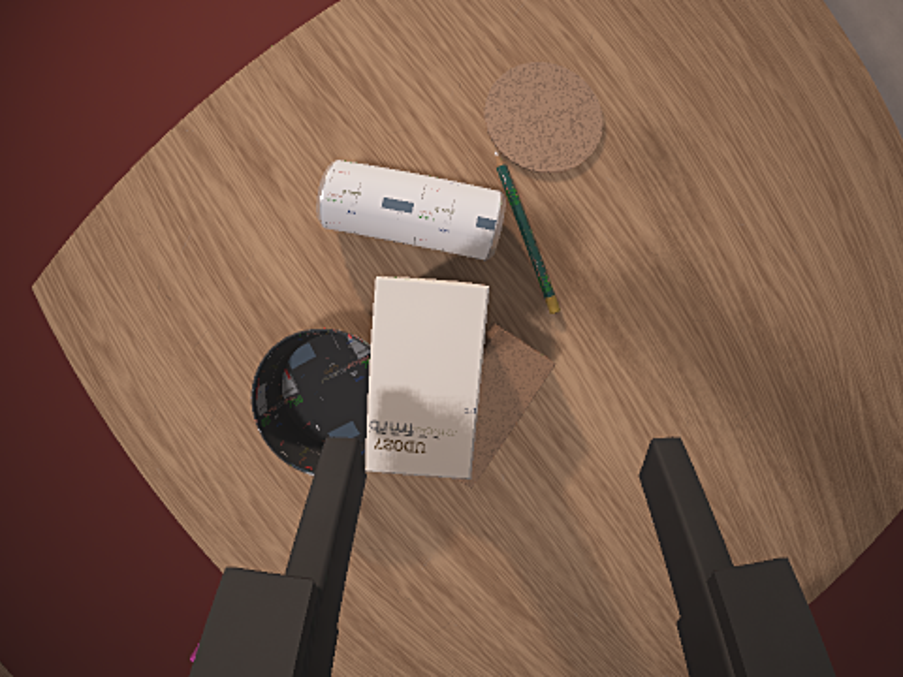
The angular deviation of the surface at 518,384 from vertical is 90°.
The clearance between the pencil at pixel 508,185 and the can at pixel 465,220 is 0.4 inches.
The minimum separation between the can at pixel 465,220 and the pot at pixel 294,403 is 2.9 inches.
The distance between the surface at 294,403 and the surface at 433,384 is 10.9 inches.
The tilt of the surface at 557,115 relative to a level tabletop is 0°.
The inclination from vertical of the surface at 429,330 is 90°.
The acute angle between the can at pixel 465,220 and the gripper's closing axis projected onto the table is 11°.
